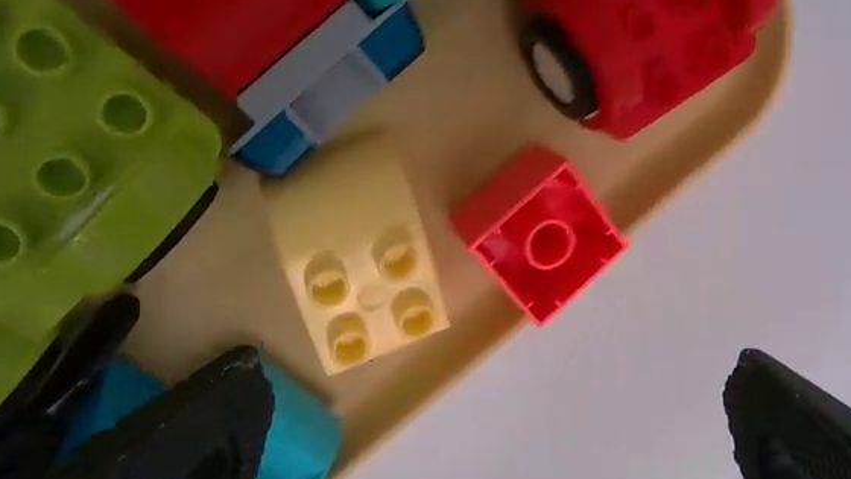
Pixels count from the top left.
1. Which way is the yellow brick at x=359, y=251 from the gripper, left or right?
left
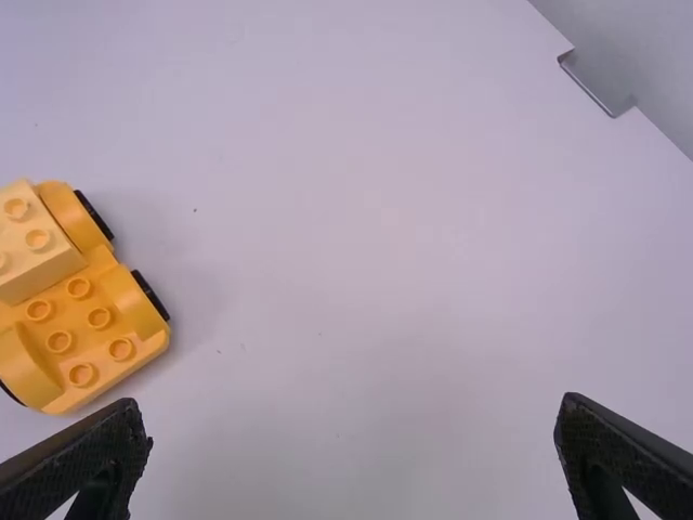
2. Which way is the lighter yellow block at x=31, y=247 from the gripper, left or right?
left
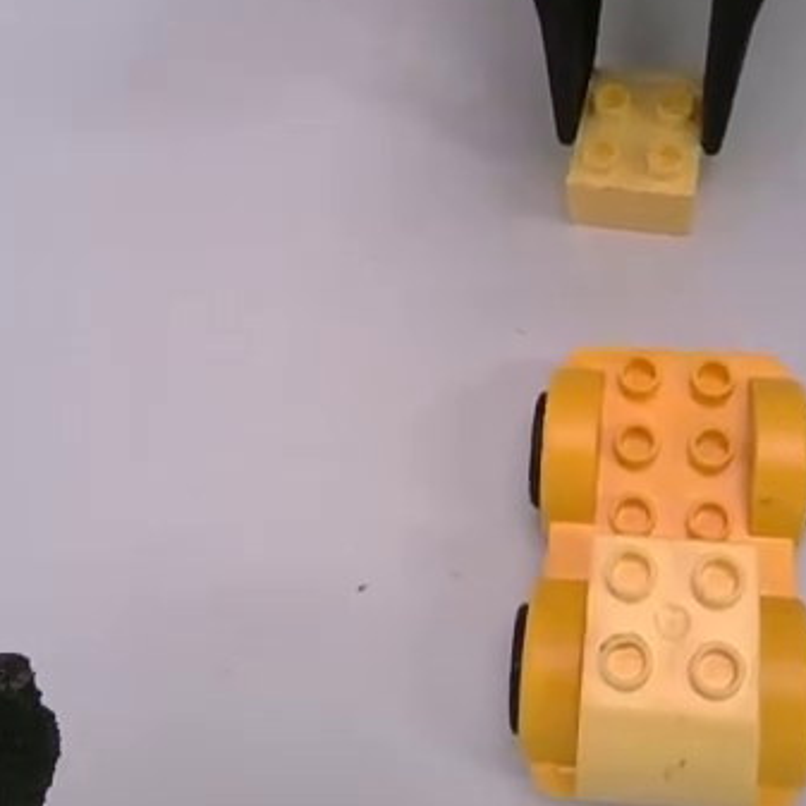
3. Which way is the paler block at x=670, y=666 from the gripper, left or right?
right
